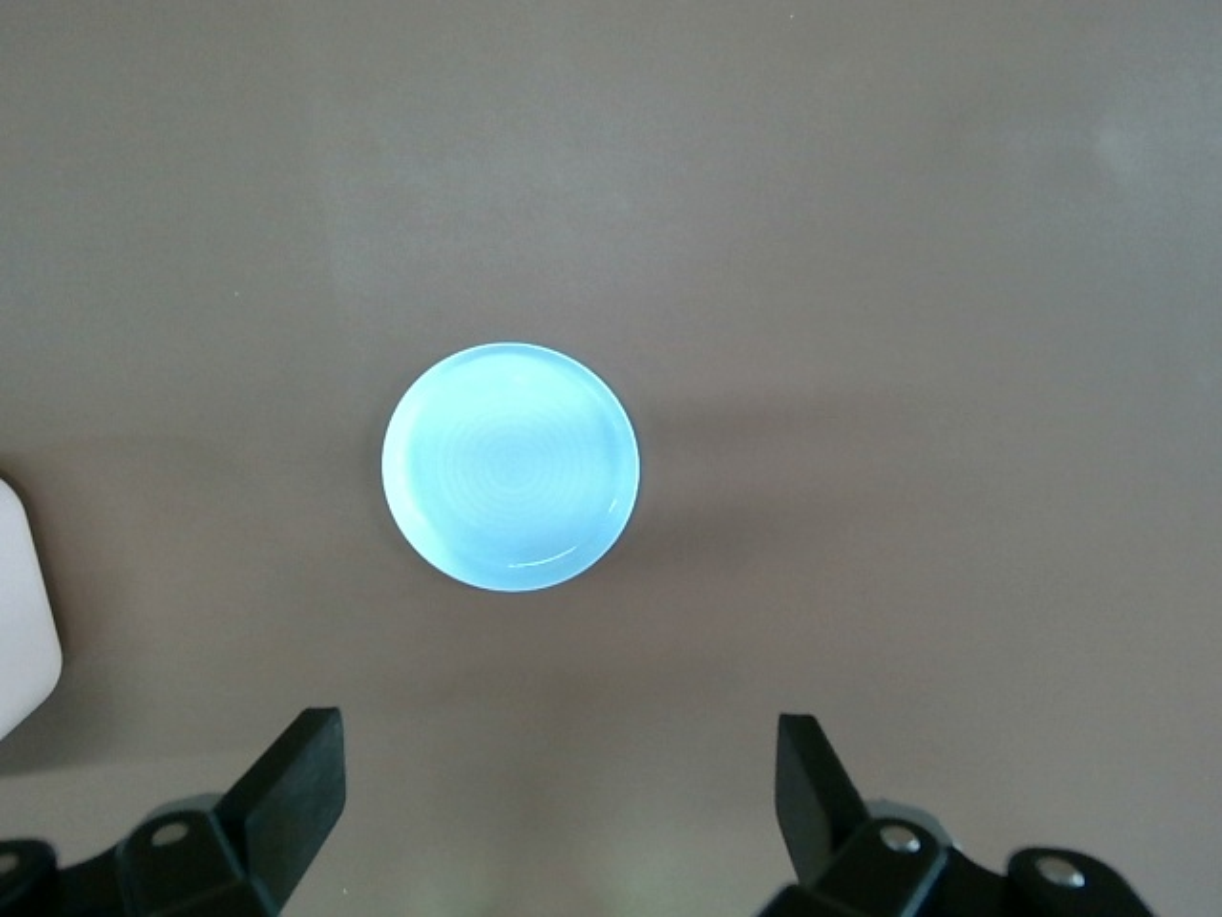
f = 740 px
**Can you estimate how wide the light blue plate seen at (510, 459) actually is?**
Something like 7.3 inches.

